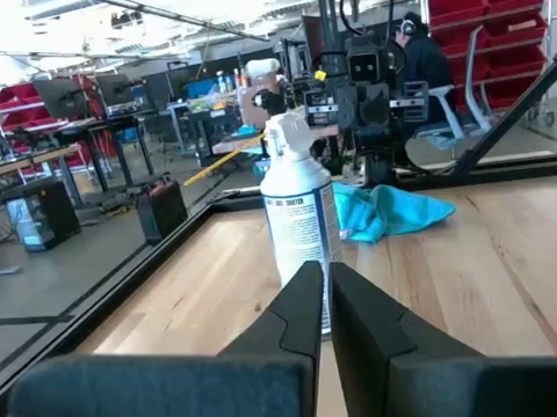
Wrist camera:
Which sits further from the lens, the surface at (x=229, y=320) or the surface at (x=467, y=204)?
Answer:
the surface at (x=467, y=204)
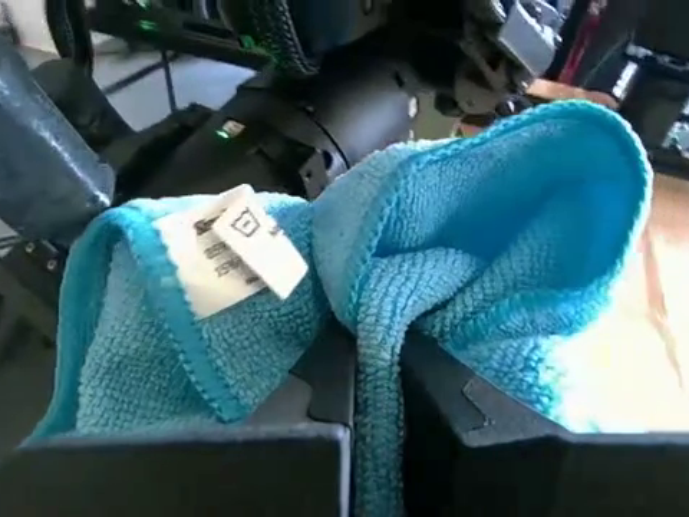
Which sits further from the lens, the surface at (x=340, y=445) or the surface at (x=352, y=306)?
Answer:
the surface at (x=352, y=306)
